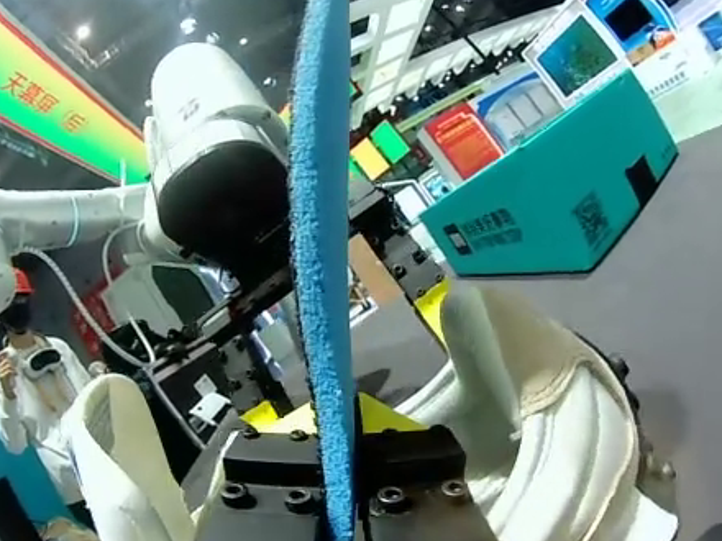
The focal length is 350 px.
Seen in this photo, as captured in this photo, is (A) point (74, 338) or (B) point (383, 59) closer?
(A) point (74, 338)

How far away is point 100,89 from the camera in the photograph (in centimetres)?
404.7

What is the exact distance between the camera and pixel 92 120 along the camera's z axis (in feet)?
13.93

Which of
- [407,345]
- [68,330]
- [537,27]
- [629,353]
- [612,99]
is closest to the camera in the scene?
[629,353]

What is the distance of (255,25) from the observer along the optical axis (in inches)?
193.28

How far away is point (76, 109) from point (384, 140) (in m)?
6.52

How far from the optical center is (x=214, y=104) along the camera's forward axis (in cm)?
20.9

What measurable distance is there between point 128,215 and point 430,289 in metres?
0.64

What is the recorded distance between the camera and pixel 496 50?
23.838ft

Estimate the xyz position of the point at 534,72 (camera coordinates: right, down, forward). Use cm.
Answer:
(403.3, -451.8, 635.1)

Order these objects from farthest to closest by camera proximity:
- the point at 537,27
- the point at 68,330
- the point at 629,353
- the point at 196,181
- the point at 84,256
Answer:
the point at 537,27, the point at 84,256, the point at 68,330, the point at 629,353, the point at 196,181

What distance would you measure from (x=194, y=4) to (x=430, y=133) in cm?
542.8

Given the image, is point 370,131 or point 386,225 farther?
point 370,131

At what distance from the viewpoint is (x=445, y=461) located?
71 mm

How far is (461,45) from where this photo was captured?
7.21 m

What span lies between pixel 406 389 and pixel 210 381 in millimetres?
2262

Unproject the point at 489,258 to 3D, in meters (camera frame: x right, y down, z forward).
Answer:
(0.185, -0.018, 0.476)

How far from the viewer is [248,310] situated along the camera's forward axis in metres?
0.20

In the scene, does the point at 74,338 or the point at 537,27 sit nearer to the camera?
the point at 74,338

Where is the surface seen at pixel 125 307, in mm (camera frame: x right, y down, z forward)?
(-3676, 581, 4538)

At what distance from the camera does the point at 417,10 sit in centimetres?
604.2

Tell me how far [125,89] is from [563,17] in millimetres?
8350

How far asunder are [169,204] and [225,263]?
5.6 cm
